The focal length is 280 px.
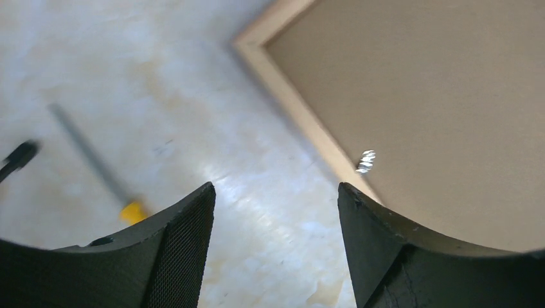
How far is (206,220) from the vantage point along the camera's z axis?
130mm

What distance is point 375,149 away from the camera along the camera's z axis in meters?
0.223

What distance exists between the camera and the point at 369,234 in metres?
0.096

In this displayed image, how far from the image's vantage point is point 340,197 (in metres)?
0.140

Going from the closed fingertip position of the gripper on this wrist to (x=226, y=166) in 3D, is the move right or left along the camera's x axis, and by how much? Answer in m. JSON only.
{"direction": "left", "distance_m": 0.041}

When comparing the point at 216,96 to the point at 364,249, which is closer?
the point at 364,249

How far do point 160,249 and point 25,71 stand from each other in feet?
0.678

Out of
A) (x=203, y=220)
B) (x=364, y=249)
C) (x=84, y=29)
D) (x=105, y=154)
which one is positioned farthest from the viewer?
(x=105, y=154)

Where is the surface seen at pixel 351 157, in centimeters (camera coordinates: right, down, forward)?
(6.0, 0.3, 22.5)

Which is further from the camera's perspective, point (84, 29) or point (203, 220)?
point (84, 29)

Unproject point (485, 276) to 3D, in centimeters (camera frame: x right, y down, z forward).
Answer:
(3.5, 2.1, 4.6)

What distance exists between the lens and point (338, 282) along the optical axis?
0.872 feet

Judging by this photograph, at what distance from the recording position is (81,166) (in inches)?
8.66

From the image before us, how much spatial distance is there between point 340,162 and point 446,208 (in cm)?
11.1

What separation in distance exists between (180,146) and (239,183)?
56 mm

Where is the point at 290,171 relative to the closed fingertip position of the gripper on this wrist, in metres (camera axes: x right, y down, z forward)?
(0.011, -0.005, 0.078)

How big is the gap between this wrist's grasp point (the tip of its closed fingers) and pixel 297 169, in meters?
0.080

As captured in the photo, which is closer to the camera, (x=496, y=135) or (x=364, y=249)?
(x=364, y=249)

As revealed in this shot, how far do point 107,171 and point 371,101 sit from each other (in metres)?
0.216

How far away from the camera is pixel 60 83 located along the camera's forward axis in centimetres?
20.0

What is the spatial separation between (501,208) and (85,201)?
0.357 metres

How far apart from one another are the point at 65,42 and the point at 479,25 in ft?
0.958

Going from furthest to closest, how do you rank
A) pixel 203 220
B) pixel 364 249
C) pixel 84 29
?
1. pixel 84 29
2. pixel 203 220
3. pixel 364 249

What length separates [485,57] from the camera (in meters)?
0.202

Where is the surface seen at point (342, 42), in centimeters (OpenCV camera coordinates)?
(4.7, -8.0, 19.7)

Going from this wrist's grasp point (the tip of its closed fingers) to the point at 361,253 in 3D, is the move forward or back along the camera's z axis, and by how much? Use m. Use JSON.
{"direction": "back", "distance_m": 0.043}

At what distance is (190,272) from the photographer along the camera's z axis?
4.17 inches
